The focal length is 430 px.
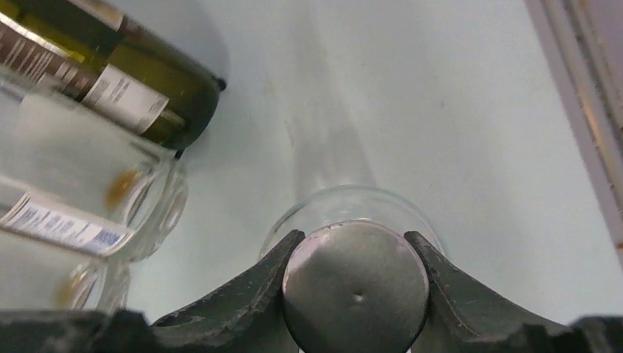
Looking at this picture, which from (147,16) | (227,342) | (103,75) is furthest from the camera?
(147,16)

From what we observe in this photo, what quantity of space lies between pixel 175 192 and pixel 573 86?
377 millimetres

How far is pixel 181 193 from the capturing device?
0.36 meters

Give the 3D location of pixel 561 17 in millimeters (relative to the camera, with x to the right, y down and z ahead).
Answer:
(255, -163, 416)

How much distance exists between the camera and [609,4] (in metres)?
0.39

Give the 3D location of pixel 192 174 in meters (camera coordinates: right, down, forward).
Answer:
(-0.105, -0.001, 0.396)

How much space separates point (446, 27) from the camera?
0.40 metres

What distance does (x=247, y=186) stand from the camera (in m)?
0.39

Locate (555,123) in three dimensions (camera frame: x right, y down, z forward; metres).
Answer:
(0.218, -0.048, 0.364)

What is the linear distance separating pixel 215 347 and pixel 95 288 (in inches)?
12.53

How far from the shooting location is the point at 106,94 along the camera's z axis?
32.3 centimetres

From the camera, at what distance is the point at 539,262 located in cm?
34.2

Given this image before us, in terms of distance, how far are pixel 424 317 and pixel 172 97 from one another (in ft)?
0.97

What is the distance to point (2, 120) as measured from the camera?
11.48 inches

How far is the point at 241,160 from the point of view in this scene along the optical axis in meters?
0.39

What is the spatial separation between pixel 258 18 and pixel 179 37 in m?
0.08

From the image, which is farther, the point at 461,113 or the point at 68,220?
the point at 461,113

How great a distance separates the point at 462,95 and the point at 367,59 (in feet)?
0.30

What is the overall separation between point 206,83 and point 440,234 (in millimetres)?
232

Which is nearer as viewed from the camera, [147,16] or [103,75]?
[103,75]

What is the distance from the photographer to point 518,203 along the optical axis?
1.162ft

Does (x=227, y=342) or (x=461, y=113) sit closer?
(x=227, y=342)

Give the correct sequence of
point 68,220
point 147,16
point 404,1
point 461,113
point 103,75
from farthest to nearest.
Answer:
point 147,16
point 404,1
point 461,113
point 103,75
point 68,220
